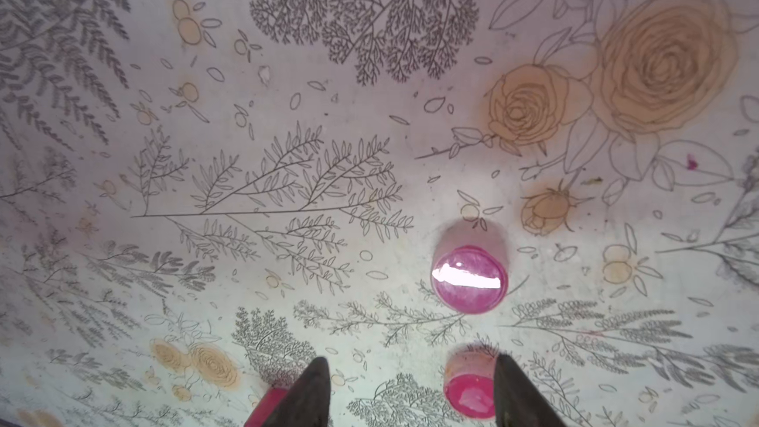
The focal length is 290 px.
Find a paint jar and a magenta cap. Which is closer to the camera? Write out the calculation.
Paint jar: at (468, 372), depth ≈ 14.8 cm
Magenta cap: at (468, 276), depth ≈ 12.5 cm
Compare the depths: 12.5 < 14.8
Closer: magenta cap
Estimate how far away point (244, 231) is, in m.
0.148
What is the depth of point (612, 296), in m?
0.128
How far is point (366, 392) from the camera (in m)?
0.188
